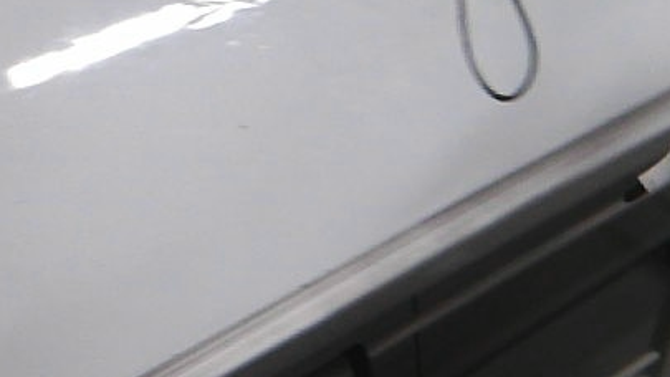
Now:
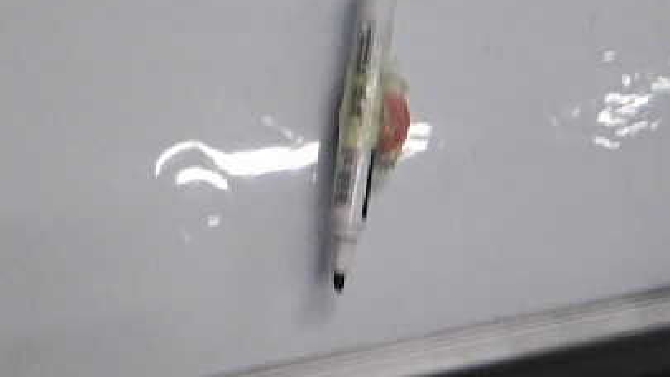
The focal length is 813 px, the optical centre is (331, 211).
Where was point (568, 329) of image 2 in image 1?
[374, 272]
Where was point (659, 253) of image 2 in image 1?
[447, 171]
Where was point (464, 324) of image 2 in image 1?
[272, 298]
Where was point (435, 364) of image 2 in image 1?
[252, 346]
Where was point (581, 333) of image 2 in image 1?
[387, 271]
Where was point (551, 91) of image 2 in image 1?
[303, 39]
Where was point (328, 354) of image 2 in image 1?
[140, 371]
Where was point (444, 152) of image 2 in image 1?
[206, 135]
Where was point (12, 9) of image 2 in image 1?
out of view
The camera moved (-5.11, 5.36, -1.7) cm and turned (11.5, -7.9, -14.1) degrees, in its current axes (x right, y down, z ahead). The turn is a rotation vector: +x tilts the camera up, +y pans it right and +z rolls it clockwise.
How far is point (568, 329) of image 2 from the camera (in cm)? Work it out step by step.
Same point in image 1: (374, 272)
Lens distortion: small
Corrected for the turn = (374, 272) rotated by (-11.5, 7.9, 14.1) degrees = (453, 465)
Disparity in y = 465 − 329 = 136 px
Pixels from centre = 465 − 211 = 254 px
Depth = (focal length × move down − pixels from centre × move ahead) ÷ disparity = (813 × 5.36 − 254 × (-1.7)) ÷ 136 = (4357.68 − (-431.8)) ÷ 136 = 4789.48 ÷ 136 = 35.2 cm
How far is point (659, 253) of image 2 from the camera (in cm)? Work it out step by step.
Same point in image 1: (447, 171)
Lens distortion: small
Corrected for the turn = (447, 171) rotated by (-11.5, 7.9, 14.1) degrees = (552, 380)
Disparity in y = 380 − 253 = 127 px
Pixels from centre = 380 − 211 = 169 px
Depth = (focal length × move down − pixels from centre × move ahead) ÷ disparity = (813 × 5.36 − 169 × (-1.7)) ÷ 127 = (4357.68 − (-287.3)) ÷ 127 = 4644.98 ÷ 127 = 36.6 cm
